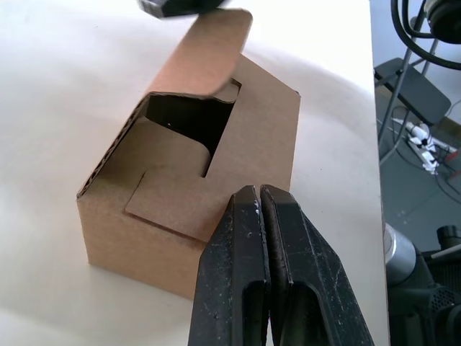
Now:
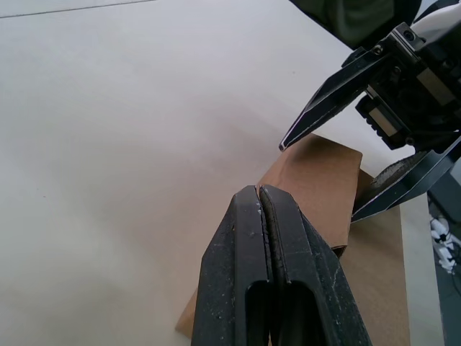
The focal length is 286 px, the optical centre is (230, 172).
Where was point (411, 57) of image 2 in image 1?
out of view
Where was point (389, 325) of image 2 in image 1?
hidden
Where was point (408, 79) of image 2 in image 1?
out of view
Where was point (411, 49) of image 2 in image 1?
out of view
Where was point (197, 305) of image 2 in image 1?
on the gripper
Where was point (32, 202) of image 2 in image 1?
out of view
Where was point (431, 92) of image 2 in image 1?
out of view
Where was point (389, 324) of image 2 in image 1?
hidden
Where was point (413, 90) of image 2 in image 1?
out of view
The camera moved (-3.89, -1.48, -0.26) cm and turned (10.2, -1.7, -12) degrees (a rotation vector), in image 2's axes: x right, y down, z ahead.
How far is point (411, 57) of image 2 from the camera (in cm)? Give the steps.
Same point in image 1: out of view, so can't triangulate
Depth by eye ≈ 14.2 cm
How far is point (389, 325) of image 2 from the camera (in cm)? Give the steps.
Same point in image 1: hidden, so can't triangulate
Depth by eye ≈ 10.5 cm
